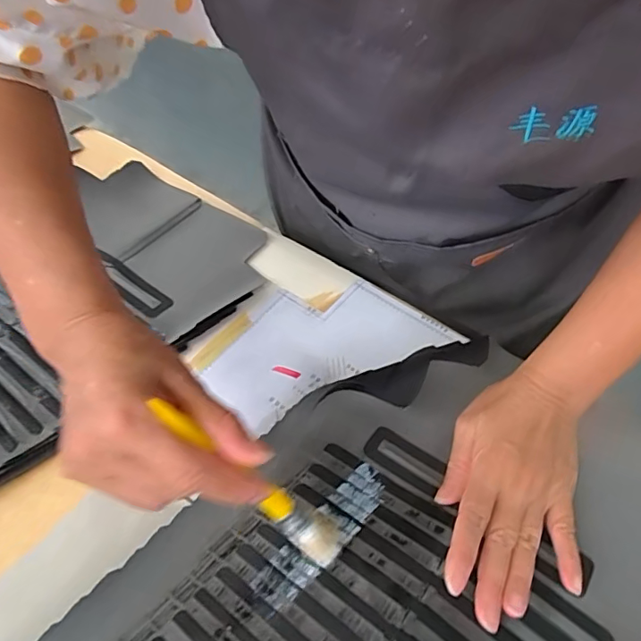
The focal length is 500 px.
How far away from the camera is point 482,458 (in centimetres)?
34.7

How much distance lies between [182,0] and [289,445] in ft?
0.983

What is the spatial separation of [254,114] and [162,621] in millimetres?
574

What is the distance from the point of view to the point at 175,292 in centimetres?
50.5

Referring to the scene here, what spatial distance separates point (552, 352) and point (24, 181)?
14.01 inches

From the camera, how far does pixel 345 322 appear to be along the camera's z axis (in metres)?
0.475

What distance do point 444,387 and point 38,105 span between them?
346 mm

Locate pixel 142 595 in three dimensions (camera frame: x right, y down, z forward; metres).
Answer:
(-0.115, 0.180, 0.347)

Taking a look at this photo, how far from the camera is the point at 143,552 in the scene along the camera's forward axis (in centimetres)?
35.6

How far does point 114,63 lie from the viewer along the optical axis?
369mm

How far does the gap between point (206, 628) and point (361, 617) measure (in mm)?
99

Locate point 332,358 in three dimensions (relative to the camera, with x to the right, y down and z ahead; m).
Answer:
(0.012, 0.033, 0.453)

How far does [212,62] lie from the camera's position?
0.627 metres

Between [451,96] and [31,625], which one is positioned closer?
[451,96]

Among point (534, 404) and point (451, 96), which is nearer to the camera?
point (451, 96)

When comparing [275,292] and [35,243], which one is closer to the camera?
[35,243]

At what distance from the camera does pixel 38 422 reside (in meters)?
0.433

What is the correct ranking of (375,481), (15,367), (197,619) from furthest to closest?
(15,367)
(375,481)
(197,619)

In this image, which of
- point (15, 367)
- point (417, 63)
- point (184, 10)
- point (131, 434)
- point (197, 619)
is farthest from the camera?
point (15, 367)

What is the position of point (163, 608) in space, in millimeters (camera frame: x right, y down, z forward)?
(-101, 188, 345)

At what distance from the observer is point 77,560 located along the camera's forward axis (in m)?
0.367

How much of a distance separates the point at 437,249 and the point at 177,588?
1.069 ft

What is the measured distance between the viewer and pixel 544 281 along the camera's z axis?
0.513m
